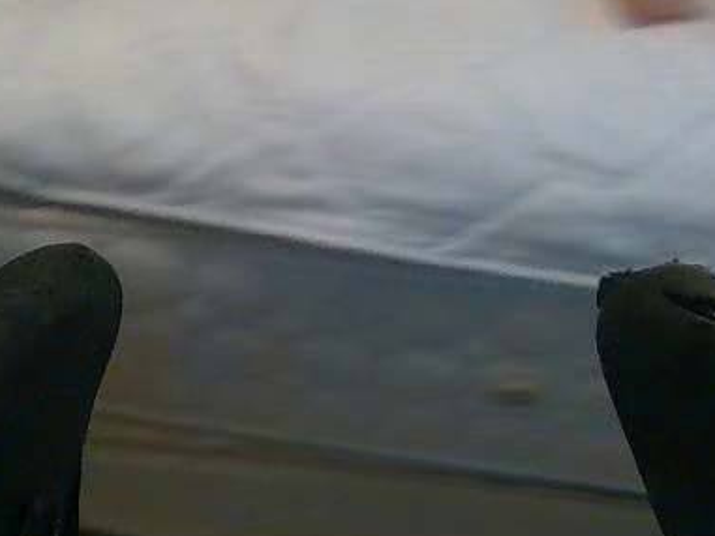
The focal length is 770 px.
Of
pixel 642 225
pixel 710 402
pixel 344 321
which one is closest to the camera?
pixel 710 402

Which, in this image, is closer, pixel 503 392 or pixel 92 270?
pixel 92 270

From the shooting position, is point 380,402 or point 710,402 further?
point 380,402

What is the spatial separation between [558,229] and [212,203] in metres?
0.219

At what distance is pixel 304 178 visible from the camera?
488 millimetres

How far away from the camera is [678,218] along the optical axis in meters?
0.471

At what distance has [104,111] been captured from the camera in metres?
0.499

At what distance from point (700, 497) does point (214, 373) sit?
557 millimetres

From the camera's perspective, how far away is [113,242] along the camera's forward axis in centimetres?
52.5

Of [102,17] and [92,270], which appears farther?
[102,17]

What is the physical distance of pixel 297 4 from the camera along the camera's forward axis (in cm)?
56.3

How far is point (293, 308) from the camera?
54.6 cm

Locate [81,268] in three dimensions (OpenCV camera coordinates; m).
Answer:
(-0.033, 0.000, 0.090)

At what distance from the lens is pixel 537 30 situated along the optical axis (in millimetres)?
534

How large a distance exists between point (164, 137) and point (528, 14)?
272 millimetres

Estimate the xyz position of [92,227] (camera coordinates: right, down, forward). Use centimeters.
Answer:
(-18.4, -2.8, 52.0)

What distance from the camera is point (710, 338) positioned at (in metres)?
0.080

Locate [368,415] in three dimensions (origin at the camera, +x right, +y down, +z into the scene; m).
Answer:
(0.008, 0.117, 0.624)

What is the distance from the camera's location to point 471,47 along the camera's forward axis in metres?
0.522

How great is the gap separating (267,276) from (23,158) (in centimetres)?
18.3

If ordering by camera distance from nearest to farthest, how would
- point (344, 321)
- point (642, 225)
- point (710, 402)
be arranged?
point (710, 402)
point (642, 225)
point (344, 321)

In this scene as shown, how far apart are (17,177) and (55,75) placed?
2.96 inches

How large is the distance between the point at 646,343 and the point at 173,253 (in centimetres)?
46.3
